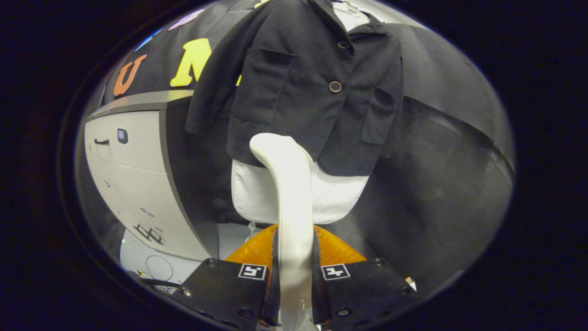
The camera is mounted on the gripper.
which nearer the black jacket @ (302,88) vs the white mannequin torso @ (336,195): the black jacket
point (390,179) z distance from camera: 451 mm
point (206,79) z-depth: 175 mm
point (188,190) camera distance: 347 mm
